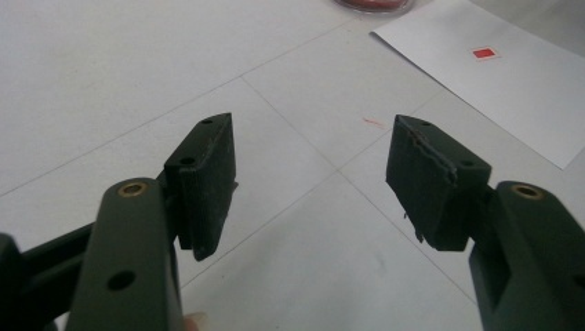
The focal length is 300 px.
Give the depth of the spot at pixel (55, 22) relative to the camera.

about 8.5 inches

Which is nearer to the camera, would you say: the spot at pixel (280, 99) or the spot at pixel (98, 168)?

the spot at pixel (98, 168)

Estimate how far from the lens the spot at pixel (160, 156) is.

about 6.3 inches

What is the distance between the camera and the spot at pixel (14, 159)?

about 6.1 inches

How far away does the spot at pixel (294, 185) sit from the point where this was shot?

about 6.1 inches

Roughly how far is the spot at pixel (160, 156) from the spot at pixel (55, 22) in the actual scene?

about 6.0 inches

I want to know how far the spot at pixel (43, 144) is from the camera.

about 6.3 inches

